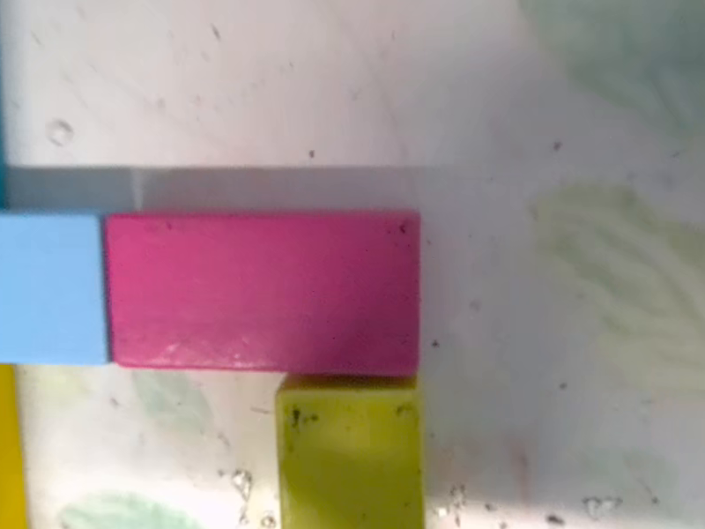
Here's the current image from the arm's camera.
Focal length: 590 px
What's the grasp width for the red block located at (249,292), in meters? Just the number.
0.028

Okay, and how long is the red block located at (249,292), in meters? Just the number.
0.059

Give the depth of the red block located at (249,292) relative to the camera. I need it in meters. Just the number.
0.112

